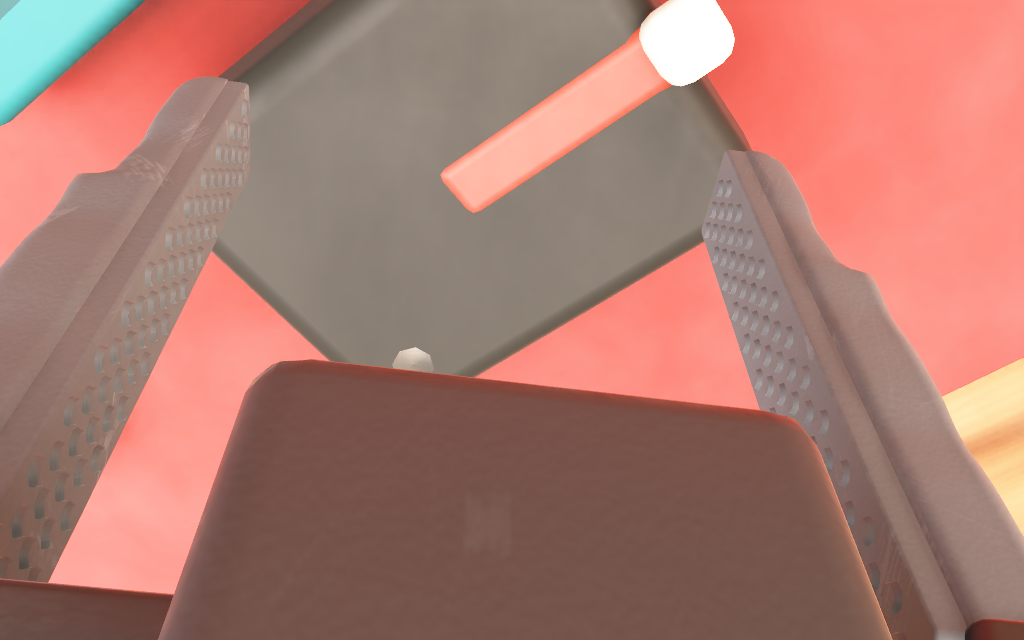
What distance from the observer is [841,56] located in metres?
0.239

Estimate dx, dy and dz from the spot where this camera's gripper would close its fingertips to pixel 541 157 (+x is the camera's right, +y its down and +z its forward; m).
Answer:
(0.011, -0.006, 0.030)

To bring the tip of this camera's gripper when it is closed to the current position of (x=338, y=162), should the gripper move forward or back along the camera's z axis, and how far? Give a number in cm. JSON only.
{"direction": "forward", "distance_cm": 3.1}

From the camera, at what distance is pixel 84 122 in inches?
9.80

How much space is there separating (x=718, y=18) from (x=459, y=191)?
0.203 ft

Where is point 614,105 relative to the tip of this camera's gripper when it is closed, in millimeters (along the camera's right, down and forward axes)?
(25, -15, 23)

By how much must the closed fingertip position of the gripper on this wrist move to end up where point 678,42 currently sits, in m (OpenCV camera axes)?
(0.036, -0.024, 0.012)

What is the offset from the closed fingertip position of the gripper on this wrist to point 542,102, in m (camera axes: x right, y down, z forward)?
(0.011, -0.015, 0.024)

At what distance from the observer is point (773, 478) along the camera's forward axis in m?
0.048

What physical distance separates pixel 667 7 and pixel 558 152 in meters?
0.036

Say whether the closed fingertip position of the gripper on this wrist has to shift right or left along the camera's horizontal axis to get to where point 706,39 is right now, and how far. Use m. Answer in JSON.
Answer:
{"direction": "right", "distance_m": 0.041}

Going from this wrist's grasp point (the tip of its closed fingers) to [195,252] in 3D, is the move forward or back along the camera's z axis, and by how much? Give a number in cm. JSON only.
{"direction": "back", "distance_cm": 3.3}

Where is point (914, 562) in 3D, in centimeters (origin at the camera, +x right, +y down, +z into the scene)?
(3.8, 2.3, 9.0)

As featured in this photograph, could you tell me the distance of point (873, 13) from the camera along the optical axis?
0.233m

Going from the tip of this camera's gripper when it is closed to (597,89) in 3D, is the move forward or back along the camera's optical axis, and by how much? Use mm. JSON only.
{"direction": "forward", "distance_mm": 21}

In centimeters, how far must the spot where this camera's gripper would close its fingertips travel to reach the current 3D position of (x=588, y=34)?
3.7

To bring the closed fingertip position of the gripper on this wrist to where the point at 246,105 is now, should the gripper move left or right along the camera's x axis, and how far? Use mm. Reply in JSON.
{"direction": "left", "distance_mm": 39}

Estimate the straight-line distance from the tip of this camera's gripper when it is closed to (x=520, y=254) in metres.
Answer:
0.047

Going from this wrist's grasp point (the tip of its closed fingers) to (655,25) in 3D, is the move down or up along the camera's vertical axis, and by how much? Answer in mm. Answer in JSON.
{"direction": "up", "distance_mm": 27}
